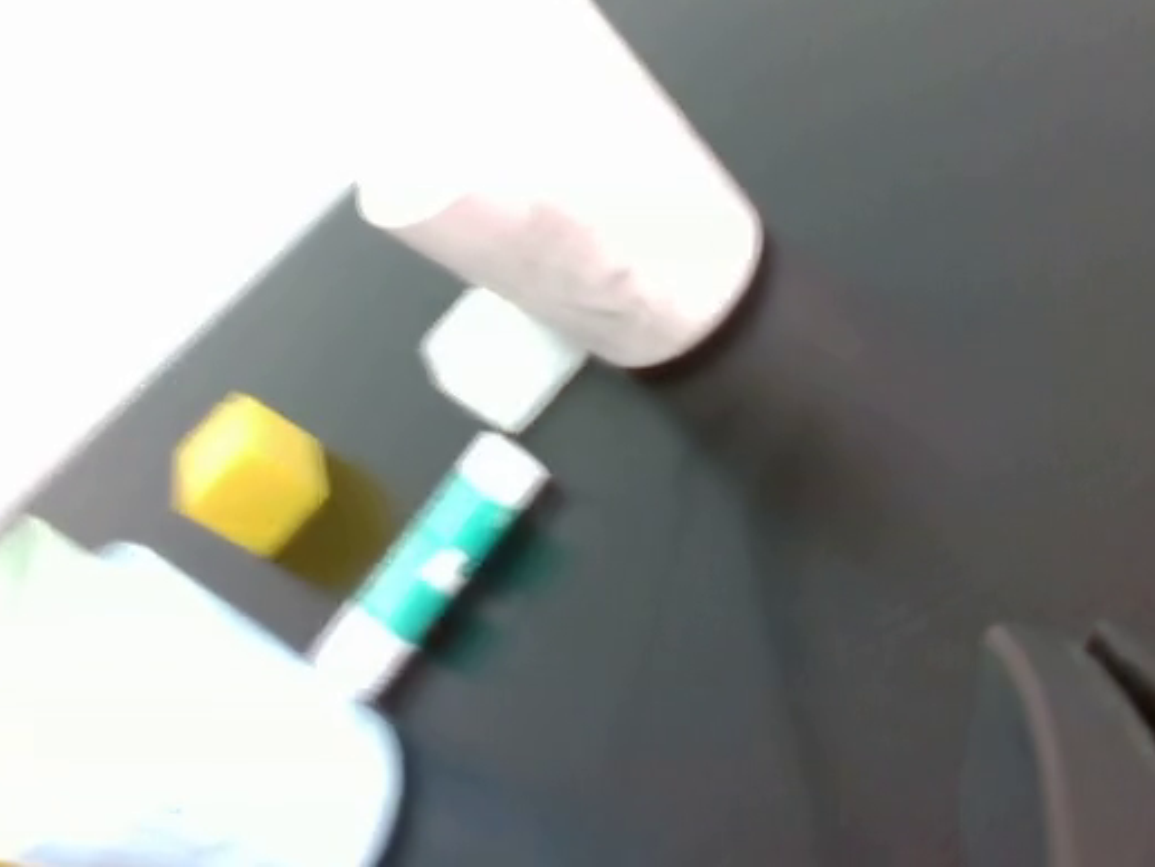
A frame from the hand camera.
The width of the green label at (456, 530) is 2.0 centimeters.
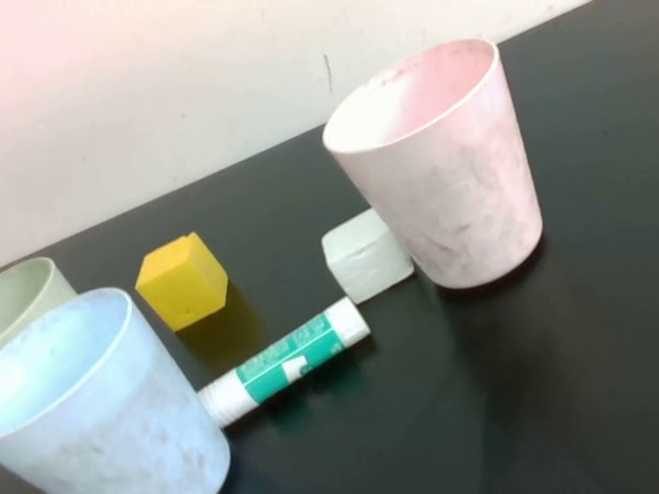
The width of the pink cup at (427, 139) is 6.5 centimeters.
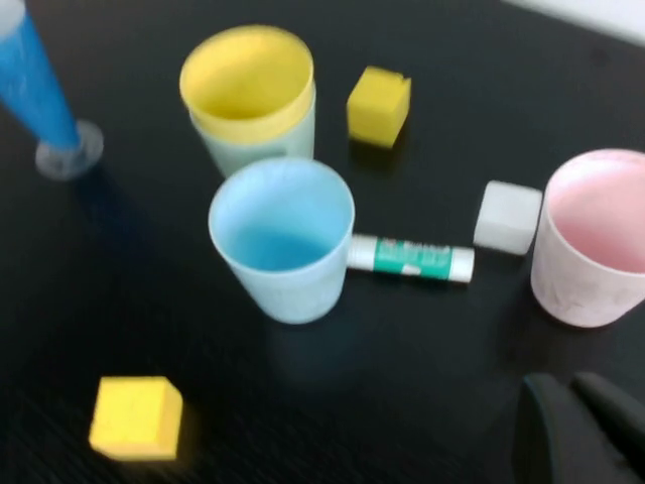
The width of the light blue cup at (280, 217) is 7.4 centimeters.
